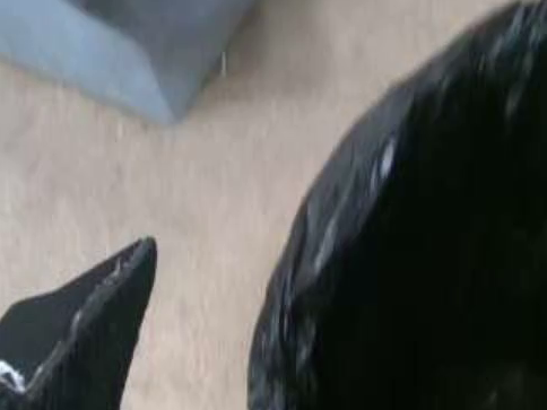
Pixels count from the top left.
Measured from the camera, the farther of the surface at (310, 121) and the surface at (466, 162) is the surface at (310, 121).
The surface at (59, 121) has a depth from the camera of twenty-five inches.
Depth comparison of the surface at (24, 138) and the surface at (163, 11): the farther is the surface at (24, 138).
